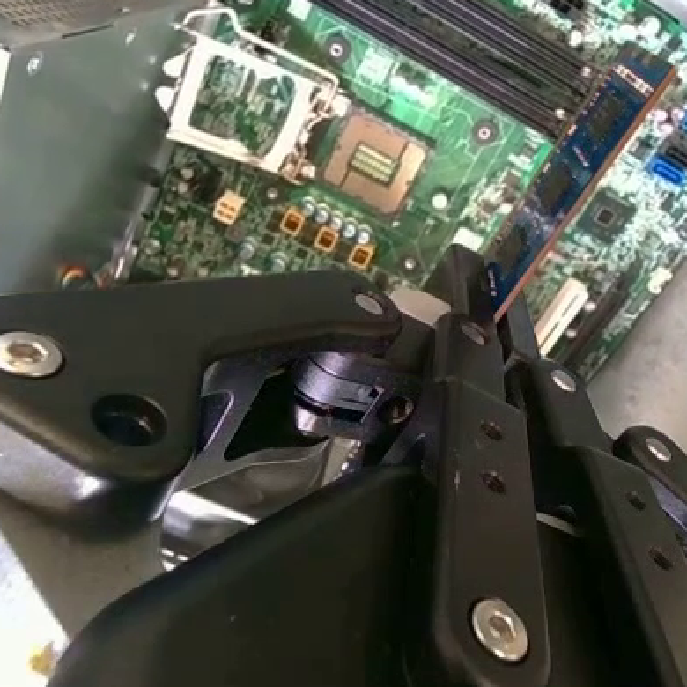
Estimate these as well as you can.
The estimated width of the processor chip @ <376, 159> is 3.9 centimeters.
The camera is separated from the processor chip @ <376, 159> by 32.9 centimeters.
